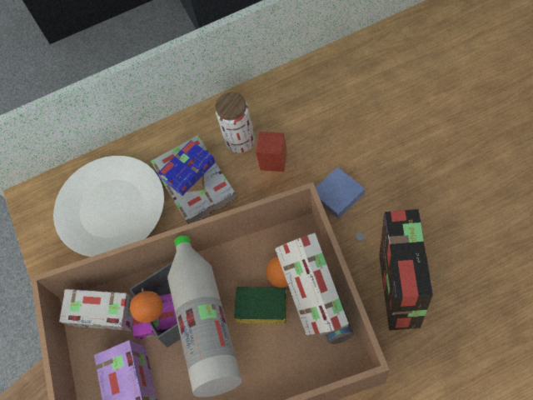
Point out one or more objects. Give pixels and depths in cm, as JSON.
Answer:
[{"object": "box", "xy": [311, 285], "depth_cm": 117.0}]

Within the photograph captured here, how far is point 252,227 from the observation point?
1.372 metres

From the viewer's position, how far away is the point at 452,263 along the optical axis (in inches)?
51.82

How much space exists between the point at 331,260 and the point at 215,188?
1.001ft

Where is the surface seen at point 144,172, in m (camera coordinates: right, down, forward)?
(-0.283, -0.063, 1.480)

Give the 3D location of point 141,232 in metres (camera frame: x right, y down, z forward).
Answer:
(-0.278, 0.073, 1.412)

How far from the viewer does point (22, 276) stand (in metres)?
2.220

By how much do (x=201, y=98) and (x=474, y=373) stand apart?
2.875 feet

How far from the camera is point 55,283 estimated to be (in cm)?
131.0

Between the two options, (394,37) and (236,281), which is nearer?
(236,281)

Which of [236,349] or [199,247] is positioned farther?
[199,247]

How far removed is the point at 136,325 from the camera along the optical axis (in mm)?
1299

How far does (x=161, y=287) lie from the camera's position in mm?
1358

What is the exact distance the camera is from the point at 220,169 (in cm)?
148.0

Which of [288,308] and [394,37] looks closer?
[288,308]

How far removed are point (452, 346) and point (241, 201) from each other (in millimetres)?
542

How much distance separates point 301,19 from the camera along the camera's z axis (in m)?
1.490

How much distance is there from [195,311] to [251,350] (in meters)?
0.189
